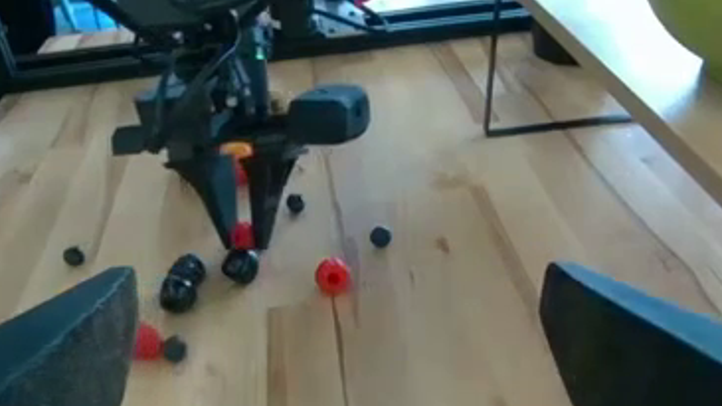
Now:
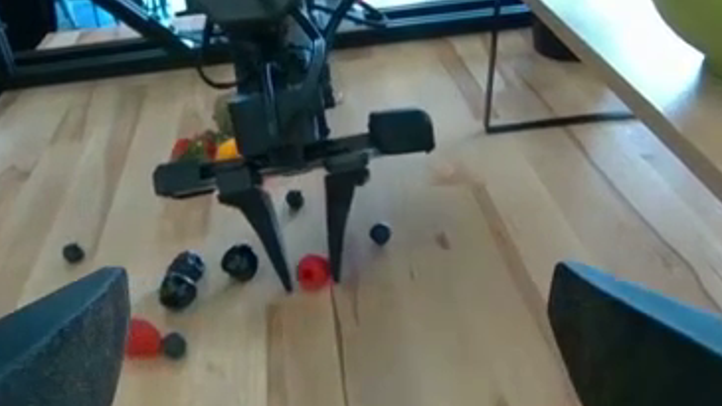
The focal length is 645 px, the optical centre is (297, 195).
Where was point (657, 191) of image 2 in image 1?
[657, 194]
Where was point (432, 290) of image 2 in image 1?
[432, 293]
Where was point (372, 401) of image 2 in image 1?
[372, 404]
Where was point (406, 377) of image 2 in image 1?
[406, 380]
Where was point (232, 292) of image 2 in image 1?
[232, 295]
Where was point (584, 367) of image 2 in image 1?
on the gripper
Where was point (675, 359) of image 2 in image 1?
on the gripper
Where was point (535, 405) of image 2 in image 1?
out of view
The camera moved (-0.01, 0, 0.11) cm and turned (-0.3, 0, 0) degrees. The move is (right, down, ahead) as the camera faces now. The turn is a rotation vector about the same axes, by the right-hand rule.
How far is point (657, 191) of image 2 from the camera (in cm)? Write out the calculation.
In image 1: (657, 194)
Lens distortion: small
With the camera's turn undone = (657, 194) rotated by (0.3, 0, 0) degrees = (657, 191)
Disparity in x = 657 − 657 = 0 px, too small to triangulate
Depth by eye ≈ 47.6 cm
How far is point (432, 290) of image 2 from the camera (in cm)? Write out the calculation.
In image 1: (432, 293)
Lens distortion: small
With the camera's turn undone = (432, 293) rotated by (0.3, 0, 0) degrees = (432, 290)
Disparity in x = 432 − 432 = 0 px, too small to triangulate
Depth by eye ≈ 41.9 cm
